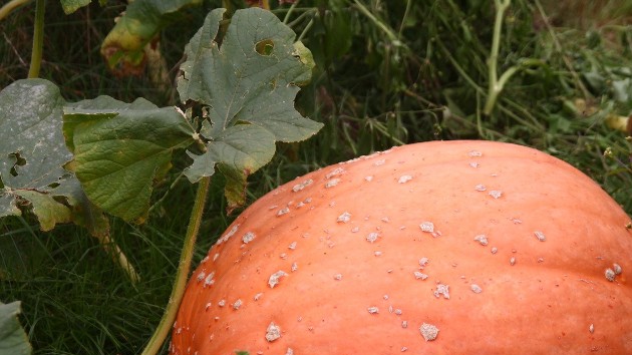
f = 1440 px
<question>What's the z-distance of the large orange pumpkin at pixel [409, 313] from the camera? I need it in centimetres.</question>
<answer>Maybe 174.8 centimetres.</answer>
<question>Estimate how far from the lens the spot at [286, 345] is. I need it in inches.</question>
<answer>69.3 inches.</answer>
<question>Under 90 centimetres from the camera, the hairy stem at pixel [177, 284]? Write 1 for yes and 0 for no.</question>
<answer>0</answer>
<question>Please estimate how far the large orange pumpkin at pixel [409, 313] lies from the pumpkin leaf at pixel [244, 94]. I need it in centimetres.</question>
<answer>Straight line: 37.1 centimetres.</answer>
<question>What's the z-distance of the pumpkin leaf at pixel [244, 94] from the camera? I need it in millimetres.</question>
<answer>The pumpkin leaf at pixel [244, 94] sits about 1862 millimetres away.</answer>
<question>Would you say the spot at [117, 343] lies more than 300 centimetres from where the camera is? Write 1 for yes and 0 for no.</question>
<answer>0</answer>
